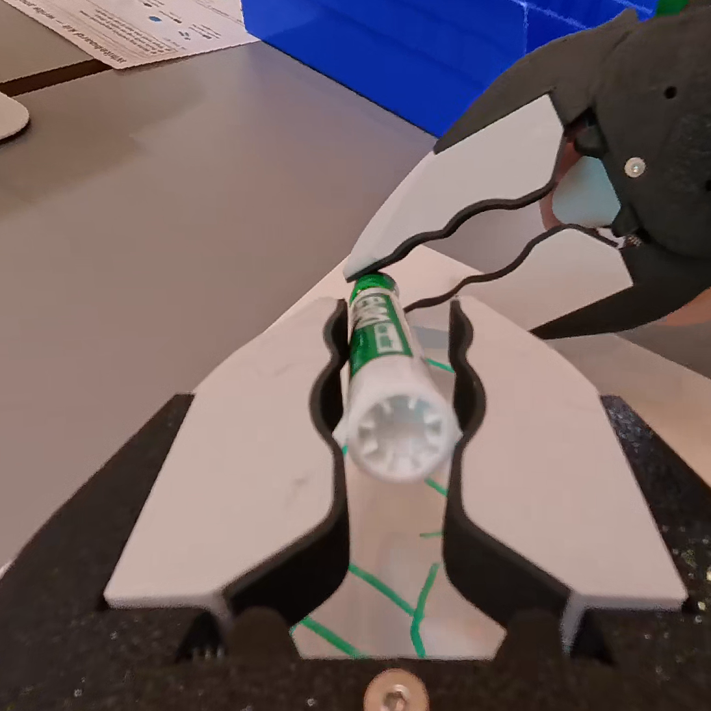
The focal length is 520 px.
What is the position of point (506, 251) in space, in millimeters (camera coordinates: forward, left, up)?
(300, -91, 62)

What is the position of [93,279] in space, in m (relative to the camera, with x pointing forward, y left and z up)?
(0.253, 0.119, 0.036)

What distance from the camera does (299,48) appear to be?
1.415 feet

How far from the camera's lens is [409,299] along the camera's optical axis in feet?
0.861

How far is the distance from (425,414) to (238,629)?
0.122 ft

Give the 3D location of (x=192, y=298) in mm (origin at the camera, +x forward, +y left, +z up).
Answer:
(251, 74, 27)

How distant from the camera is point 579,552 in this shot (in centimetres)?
6.5

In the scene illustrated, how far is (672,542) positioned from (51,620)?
0.076 metres

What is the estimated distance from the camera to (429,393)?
0.079 metres

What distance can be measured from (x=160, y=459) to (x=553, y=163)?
0.481 feet

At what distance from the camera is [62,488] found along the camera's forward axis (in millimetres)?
187

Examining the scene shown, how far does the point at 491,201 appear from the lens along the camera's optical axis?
0.171 meters

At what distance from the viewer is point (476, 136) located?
0.170 meters

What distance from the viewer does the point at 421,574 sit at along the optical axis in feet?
0.576

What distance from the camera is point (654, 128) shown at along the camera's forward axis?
0.149 metres
